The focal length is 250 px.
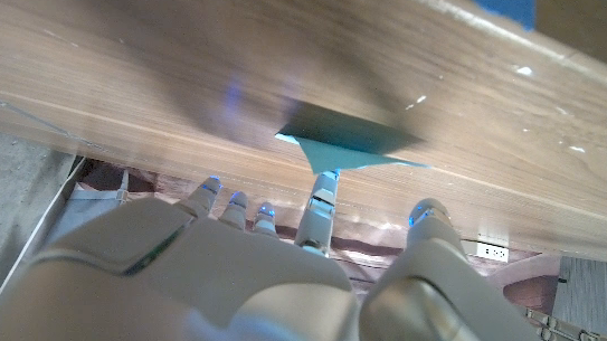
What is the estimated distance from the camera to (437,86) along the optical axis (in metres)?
0.10

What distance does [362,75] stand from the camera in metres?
0.10

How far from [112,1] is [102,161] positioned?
0.73m

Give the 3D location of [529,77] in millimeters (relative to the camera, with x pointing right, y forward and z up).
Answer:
(72, 83, 27)

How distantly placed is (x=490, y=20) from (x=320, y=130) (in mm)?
98

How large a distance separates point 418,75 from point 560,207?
246mm

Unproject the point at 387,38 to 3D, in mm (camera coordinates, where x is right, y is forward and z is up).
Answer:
(25, 77, 37)

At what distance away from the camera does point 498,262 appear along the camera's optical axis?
3.149 feet

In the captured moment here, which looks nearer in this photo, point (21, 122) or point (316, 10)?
point (316, 10)

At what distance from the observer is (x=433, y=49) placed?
0.08m

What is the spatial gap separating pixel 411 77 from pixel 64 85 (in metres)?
0.22

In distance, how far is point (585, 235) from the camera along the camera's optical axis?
350mm

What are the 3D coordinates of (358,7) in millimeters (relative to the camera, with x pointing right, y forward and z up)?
(15, 68, 41)

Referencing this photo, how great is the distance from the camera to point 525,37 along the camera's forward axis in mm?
70

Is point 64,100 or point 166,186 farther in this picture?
point 166,186

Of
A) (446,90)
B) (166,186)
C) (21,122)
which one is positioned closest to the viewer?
(446,90)

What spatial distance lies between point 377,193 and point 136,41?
12.26 inches

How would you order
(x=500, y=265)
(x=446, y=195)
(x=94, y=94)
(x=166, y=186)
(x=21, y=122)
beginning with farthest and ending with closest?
1. (x=500, y=265)
2. (x=166, y=186)
3. (x=21, y=122)
4. (x=446, y=195)
5. (x=94, y=94)

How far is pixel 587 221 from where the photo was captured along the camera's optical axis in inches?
10.55

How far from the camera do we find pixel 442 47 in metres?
0.08

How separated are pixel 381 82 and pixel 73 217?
2.574 feet

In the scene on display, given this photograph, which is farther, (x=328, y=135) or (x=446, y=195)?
(x=446, y=195)

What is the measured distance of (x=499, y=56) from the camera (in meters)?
0.08
